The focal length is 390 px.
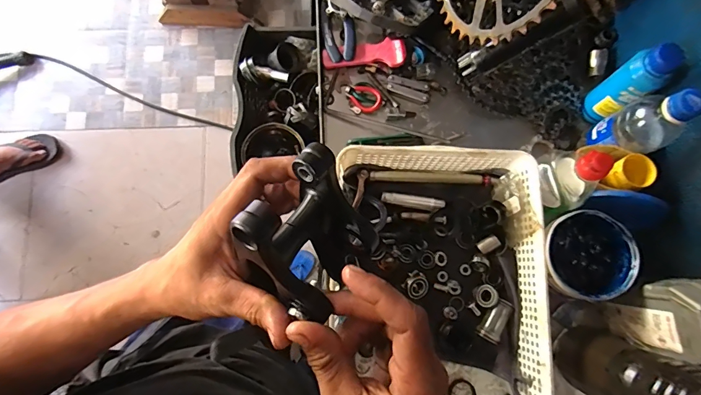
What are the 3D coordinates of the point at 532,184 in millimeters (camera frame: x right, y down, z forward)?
(225, -16, 483)

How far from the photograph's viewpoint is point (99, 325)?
0.29 metres

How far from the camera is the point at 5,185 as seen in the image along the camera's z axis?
1.39 meters

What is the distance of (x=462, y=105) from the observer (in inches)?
22.28

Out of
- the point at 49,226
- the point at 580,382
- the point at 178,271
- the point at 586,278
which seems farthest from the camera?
the point at 49,226

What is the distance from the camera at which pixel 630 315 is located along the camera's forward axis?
0.47 metres

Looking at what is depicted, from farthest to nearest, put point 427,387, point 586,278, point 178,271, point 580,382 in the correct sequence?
1. point 586,278
2. point 580,382
3. point 178,271
4. point 427,387

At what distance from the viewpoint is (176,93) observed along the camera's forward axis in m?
1.48

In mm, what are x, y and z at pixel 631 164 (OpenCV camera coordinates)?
(338, -39, 470)

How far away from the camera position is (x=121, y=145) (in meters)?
1.44

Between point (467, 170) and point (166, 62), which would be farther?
point (166, 62)

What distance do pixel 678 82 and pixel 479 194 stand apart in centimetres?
25.2

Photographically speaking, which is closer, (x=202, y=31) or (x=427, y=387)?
(x=427, y=387)

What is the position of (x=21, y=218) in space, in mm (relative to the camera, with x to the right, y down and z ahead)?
(-1155, 73, 1388)

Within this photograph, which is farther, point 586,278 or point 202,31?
point 202,31

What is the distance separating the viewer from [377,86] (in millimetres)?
577

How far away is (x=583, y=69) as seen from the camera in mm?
562

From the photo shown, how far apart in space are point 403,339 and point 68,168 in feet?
5.22

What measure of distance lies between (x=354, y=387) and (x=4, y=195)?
5.532 feet

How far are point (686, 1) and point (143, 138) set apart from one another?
151.2 cm

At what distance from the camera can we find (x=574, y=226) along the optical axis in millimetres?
499

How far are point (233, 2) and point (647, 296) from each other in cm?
149.2

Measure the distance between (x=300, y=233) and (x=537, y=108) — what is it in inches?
17.35
